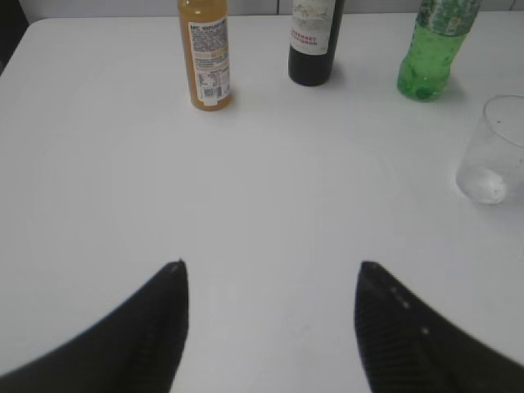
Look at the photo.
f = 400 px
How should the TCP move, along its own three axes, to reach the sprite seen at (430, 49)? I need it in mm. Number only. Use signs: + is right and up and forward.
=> 189, 55, 398
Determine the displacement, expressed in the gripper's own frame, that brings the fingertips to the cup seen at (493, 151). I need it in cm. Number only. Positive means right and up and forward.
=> 21.1, -3.1, 26.8
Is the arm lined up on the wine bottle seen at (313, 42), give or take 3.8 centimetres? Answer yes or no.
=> No.
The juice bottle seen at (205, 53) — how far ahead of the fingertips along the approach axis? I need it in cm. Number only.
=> 36.4
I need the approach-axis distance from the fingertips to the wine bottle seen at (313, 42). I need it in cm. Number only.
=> 41.8
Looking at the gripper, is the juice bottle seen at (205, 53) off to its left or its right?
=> left
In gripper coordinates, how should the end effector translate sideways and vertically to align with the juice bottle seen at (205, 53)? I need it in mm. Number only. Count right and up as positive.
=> -68, 53
